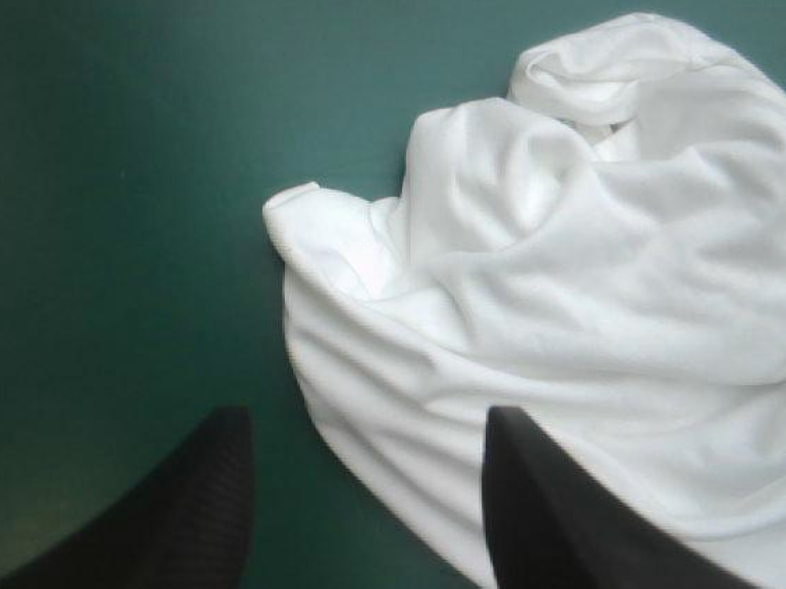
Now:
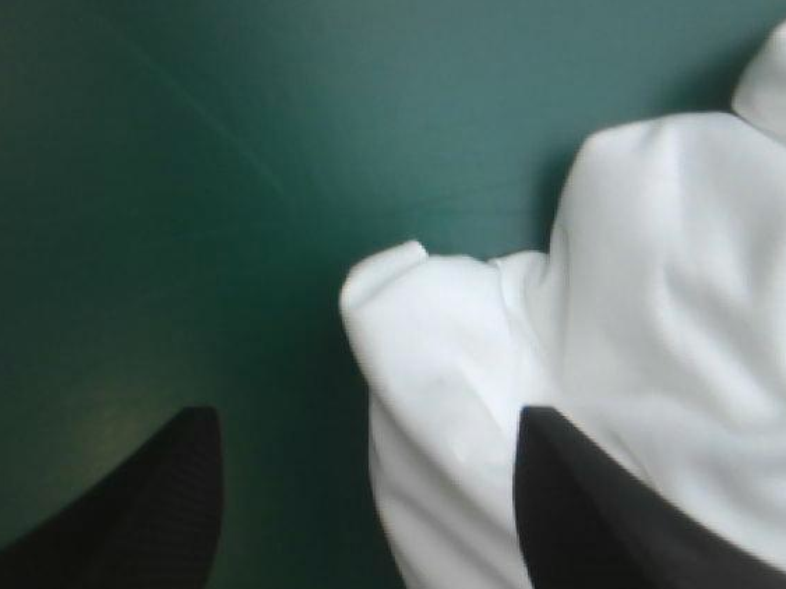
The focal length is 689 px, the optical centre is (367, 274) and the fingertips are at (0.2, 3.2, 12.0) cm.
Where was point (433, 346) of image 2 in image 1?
[322, 234]
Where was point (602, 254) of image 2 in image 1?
[426, 181]
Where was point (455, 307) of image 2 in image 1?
[337, 216]
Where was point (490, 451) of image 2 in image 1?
[358, 294]
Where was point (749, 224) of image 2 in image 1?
[497, 143]
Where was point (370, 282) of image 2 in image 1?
[282, 198]
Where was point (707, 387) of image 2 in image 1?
[478, 235]
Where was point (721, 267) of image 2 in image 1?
[484, 168]
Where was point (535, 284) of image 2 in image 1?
[391, 212]
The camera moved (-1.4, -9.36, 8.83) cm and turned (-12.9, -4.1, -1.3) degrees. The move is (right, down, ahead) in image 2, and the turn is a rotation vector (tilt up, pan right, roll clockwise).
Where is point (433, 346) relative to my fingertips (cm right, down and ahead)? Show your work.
Same point in image 1: (322, 234)
Lens distortion: small
With the camera's turn undone = (322, 234) rotated by (12.9, 4.1, 1.3) degrees = (374, 73)
Disparity in y = 73 − 346 = -273 px
Pixels from centre = 73 − 274 = -201 px
Depth = (focal length × move down − pixels from centre × move ahead) / disparity = (689 × (-9.36) − (-201) × 8.83) / (-273) = (-6449.04 − (-1774.83)) / (-273) = -4674.21 / (-273) = 17.1 cm
Right of the camera = (x − centre x) × depth / focal length = (433 − 367) × 17.1 / 689 = 1.6 cm
Down from the camera = (y − centre y) × depth / focal length = (346 − 274) × 17.1 / 689 = 1.8 cm
Offset = (right, down, depth) − fingertips = (1.6, 1.8, 17.1) − (0.2, 3.2, 12.0) = (1.4, -1.4, 5.1) cm
Is that point where the fingertips would close? no
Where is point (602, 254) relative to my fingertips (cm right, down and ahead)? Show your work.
Same point in image 1: (426, 181)
Lens distortion: small
With the camera's turn undone = (426, 181) rotated by (12.9, 4.1, 1.3) degrees = (485, 16)
Disparity in y = 16 − 254 = -238 px
Pixels from centre = 16 − 274 = -258 px
Depth = (focal length × move down − pixels from centre × move ahead) / disparity = (689 × (-9.36) − (-258) × 8.83) / (-238) = (-6449.04 − (-2278.14)) / (-238) = -4170.9 / (-238) = 17.5 cm
Right of the camera = (x − centre x) × depth / focal length = (602 − 367) × 17.5 / 689 = 6.0 cm
Down from the camera = (y − centre y) × depth / focal length = (254 − 274) × 17.5 / 689 = -0.5 cm
Offset = (right, down, depth) − fingertips = (6.0, -0.5, 17.5) − (0.2, 3.2, 12.0) = (5.8, -3.7, 5.5) cm
Is that point where the fingertips would close? no
